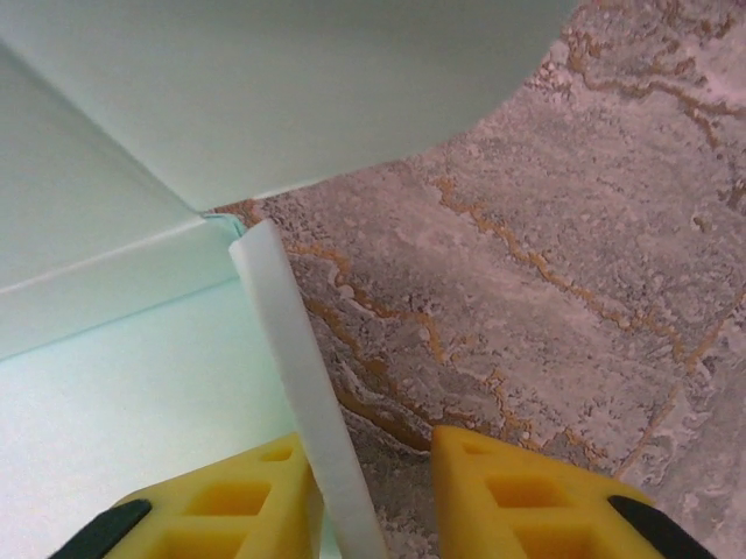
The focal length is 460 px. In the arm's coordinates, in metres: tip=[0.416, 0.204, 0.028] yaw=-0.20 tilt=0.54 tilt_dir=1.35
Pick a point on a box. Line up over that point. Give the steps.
Box: pixel (159, 352)
Where the gripper would land: (378, 439)
Error right in the picture ≈ -0.050 m
Error up in the picture ≈ 0.020 m
Picture right, in the arm's axes = (cos(yaw), sin(yaw)) = (cos(-0.20), sin(-0.20)) = (0.980, -0.199)
Picture up, in the arm's axes = (-sin(yaw), cos(yaw)) = (0.199, 0.980)
Move = error right × picture right + error up × picture up = -0.050 × (0.980, -0.199) + 0.020 × (0.199, 0.980) = (-0.045, 0.030) m
New position = tip + move = (0.416, 0.204) + (-0.045, 0.030) = (0.371, 0.234) m
Length of the move = √((-0.045)² + 0.030²) = 0.054 m
Lined up to begin with (within 0.02 m)? 0.054 ≥ 0.02, so no
